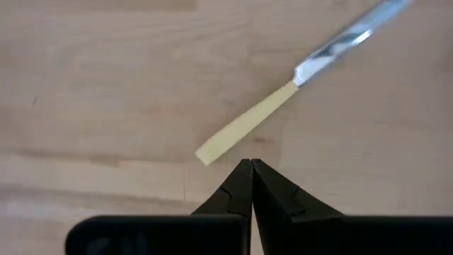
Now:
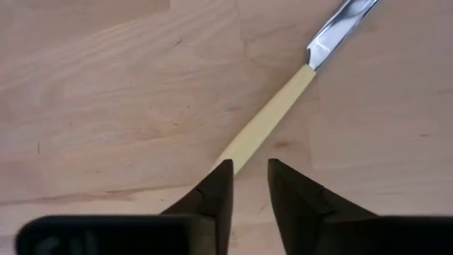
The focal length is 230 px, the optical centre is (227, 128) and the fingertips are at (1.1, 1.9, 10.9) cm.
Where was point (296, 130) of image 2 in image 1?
[273, 130]
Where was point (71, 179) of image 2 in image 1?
[60, 138]
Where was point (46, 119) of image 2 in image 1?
[52, 76]
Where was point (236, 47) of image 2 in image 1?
[241, 54]
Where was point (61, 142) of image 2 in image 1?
[61, 101]
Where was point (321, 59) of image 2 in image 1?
[303, 81]
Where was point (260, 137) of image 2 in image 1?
[243, 130]
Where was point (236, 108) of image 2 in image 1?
[230, 103]
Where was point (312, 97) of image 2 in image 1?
[292, 106]
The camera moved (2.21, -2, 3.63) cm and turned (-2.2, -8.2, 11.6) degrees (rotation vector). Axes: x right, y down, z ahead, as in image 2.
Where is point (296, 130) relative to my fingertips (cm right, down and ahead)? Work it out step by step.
Match in image 1: (273, 130)
Lens distortion: small
Without the rotation = (273, 130) rotated by (2.2, 8.2, -11.6) degrees = (307, 108)
Disparity in y = 108 - 130 = -22 px
Pixels from centre = 108 - 128 = -20 px
Depth = (focal length * move down - pixels from centre * move ahead) / disparity = (230 * (-2) - (-20) * 3.63) / (-22) = (-460 - (-72.6)) / (-22) = -387.4 / (-22) = 17.6 cm
Right of the camera = (x - centre x) * depth / focal length = (296 - 227) * 17.6 / 230 = 5.3 cm
Down from the camera = (y - centre y) * depth / focal length = (130 - 128) * 17.6 / 230 = 0.2 cm
From the fingertips = (right, down, depth) - fingertips = (5.3, 0.2, 17.6) - (1.1, 1.9, 10.9) = (4.2, -1.7, 6.7) cm
Would closing now pinch that exact spot? no
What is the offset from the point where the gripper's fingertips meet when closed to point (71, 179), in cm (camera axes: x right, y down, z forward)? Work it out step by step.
Match in image 1: (60, 138)
Lens distortion: small
Without the rotation = (60, 138) rotated by (2.2, 8.2, -11.6) degrees = (110, 156)
Disparity in x = 110 - 71 = 39 px
Pixels from centre = 110 - 227 = -117 px
Depth = (focal length * move right - pixels from centre * move ahead) / disparity = (230 * 2.21 - (-117) * 3.63) / 39 = (508.3 - (-424.71)) / 39 = 933.01 / 39 = 23.9 cm
Right of the camera ≈ -16.5 cm
Down from the camera ≈ 5.4 cm
From the fingertips = (right, down, depth) - fingertips = (-16.5, 5.4, 23.9) - (1.1, 1.9, 10.9) = (-17.6, 3.5, 13.0) cm
Would closing now pinch that exact spot? no
